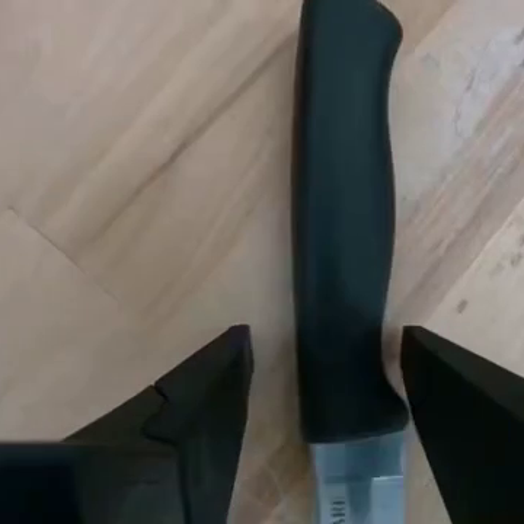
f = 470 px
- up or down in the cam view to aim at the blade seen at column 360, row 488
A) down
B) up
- A
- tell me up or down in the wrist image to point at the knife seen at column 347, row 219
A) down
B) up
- B
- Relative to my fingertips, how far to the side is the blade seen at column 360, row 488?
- 0.6 centimeters right.
